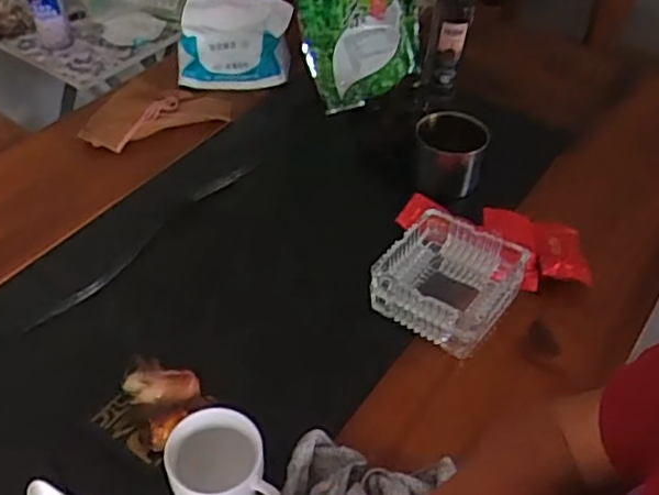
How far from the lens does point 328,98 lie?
0.993 meters

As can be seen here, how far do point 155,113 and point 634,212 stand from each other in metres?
0.617

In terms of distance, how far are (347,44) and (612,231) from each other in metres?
0.426

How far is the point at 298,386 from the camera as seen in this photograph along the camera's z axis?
0.742 meters

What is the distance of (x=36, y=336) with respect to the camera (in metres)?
0.702

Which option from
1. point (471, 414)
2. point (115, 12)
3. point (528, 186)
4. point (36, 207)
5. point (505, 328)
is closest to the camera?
point (471, 414)

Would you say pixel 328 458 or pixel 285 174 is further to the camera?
pixel 285 174

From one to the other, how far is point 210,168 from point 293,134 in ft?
0.444

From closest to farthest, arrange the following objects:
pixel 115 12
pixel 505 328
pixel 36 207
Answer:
pixel 505 328 → pixel 36 207 → pixel 115 12

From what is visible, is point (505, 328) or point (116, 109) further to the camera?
point (116, 109)

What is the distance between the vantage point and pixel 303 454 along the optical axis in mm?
581

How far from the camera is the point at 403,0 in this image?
98.9cm

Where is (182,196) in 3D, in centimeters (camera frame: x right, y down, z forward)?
(-18.0, -6.3, 85.8)

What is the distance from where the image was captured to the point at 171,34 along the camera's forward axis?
1418 millimetres

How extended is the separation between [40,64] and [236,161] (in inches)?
26.59

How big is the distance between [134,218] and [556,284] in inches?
19.54

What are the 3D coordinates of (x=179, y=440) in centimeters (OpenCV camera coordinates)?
(-12.1, 15.5, 56.1)

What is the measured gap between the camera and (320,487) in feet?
1.847

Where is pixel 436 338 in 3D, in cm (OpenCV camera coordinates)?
(10.7, 9.0, 69.7)

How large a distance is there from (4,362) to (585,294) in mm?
607

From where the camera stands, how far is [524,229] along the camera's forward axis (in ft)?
2.711

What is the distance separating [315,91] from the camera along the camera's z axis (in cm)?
101.2

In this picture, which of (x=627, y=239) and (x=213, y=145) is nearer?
(x=627, y=239)
